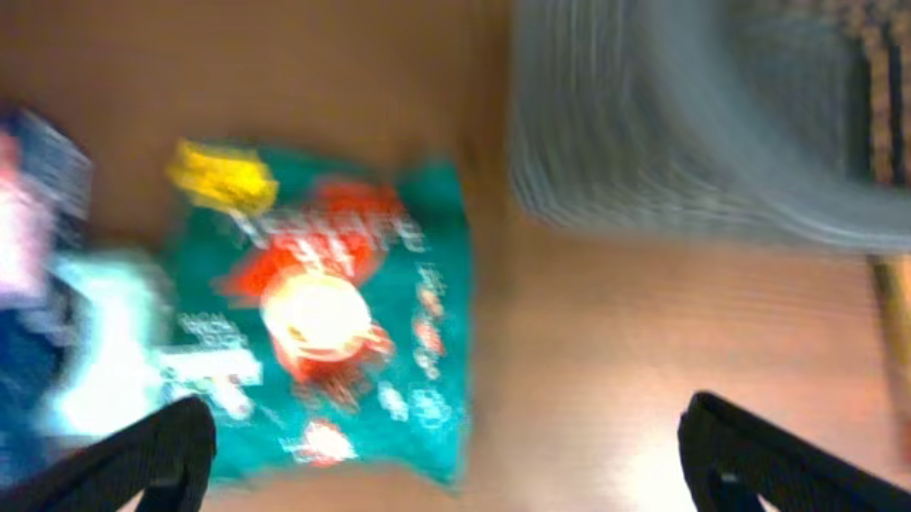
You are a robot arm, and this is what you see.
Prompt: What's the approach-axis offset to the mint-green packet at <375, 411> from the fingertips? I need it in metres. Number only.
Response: 0.15

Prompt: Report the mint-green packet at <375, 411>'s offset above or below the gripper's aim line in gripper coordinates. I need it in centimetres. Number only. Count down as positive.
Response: 15

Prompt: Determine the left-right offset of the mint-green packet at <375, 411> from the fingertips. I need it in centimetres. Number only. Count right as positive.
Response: -5

